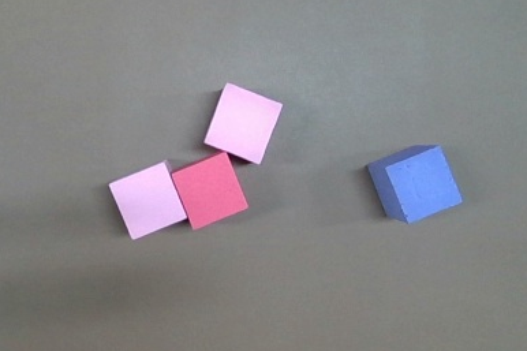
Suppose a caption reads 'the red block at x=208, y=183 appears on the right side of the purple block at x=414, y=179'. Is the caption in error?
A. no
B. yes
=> B
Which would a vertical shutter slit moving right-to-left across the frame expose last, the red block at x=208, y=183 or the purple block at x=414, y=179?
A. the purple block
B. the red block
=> B
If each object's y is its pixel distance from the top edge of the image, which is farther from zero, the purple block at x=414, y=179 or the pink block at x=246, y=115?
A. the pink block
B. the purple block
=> B
